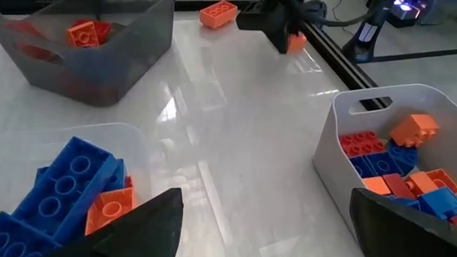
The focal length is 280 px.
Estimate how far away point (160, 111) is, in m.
0.347
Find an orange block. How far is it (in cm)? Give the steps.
Pixel: (416, 129)
Endpoints: (405, 118), (422, 142)
Size in pixels = sqrt((422 - 405)**2 + (142 - 118)**2) = 29 px
Actual size ~ 3.2 cm
Distance from the camera = focal length * actual size / size in pixels = 280 * 3.2 / 29 = 30.9 cm
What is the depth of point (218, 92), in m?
0.385
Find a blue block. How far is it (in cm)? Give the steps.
Pixel: (52, 208)
Endpoints: (45, 173), (90, 205)
Size in pixels = sqrt((90 - 45)**2 + (205 - 173)**2) = 55 px
Actual size ~ 3.8 cm
Distance from the camera = focal length * actual size / size in pixels = 280 * 3.8 / 55 = 19.3 cm
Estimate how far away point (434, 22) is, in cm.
282.1
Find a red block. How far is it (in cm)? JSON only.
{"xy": [397, 186], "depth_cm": 27.0}
